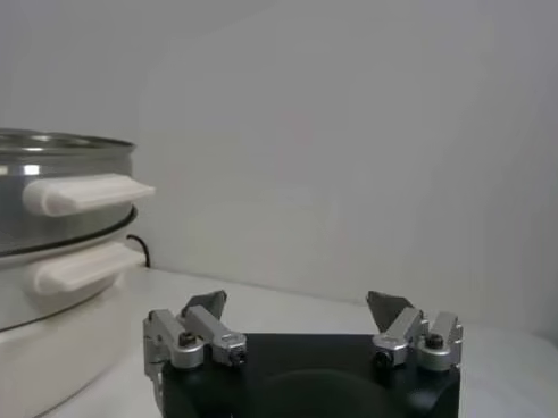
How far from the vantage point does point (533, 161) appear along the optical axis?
1.516ft

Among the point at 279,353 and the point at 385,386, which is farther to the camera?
the point at 279,353

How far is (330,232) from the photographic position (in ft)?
1.789

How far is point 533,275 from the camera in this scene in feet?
1.592

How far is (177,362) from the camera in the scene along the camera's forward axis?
0.142 metres

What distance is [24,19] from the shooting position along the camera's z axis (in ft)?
2.062

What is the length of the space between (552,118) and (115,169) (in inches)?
19.62

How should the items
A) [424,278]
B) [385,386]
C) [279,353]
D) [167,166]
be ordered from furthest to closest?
[167,166] → [424,278] → [279,353] → [385,386]

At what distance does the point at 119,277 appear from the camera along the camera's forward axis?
370 millimetres

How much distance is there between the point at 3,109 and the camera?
66.6 centimetres

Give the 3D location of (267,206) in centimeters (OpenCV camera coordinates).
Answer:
(-1.7, -0.4, 56.5)

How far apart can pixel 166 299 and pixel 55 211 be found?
308mm

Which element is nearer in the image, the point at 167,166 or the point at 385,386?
the point at 385,386

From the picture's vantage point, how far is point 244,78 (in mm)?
553

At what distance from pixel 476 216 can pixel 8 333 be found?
1.689 feet

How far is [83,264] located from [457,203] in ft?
1.454

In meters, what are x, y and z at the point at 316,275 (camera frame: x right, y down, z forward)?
(0.057, 0.100, 0.561)

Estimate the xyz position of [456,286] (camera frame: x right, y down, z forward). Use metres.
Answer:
(0.246, 0.108, 0.512)

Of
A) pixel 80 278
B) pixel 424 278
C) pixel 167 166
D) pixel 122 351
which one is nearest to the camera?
pixel 80 278

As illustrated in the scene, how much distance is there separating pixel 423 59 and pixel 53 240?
18.09 inches

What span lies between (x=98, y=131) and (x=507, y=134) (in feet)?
2.029

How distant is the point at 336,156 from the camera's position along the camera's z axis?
525 mm

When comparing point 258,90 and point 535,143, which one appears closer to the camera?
point 535,143
